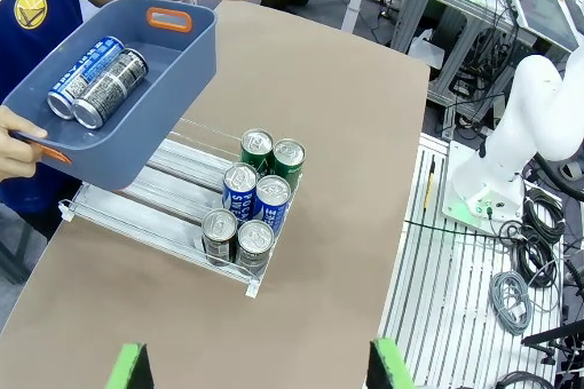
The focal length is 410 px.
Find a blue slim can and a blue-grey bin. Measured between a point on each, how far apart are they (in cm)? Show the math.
Blue slim can: at (273, 189), depth ≈ 60.3 cm
Blue-grey bin: at (173, 33), depth ≈ 57.2 cm
Difference across the image ≈ 28.1 cm
Depth difference = 60.3 − 57.2 = 3.1 cm
Straight-line distance = √(difference across the image² + depth difference²) = √(28.1² + 3.1²) = 28.3 cm
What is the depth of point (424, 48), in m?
1.977
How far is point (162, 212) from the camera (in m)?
0.724
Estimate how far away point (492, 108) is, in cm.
207.6
